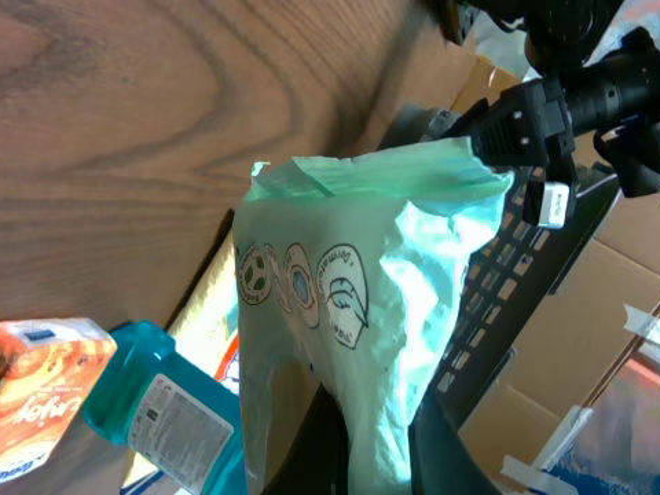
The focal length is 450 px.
depth at point 586,65 = 368 millimetres
camera distance point 585,351 minus point 62,92 = 731 millimetres
point 105,407 depth from viewpoint = 277 millimetres
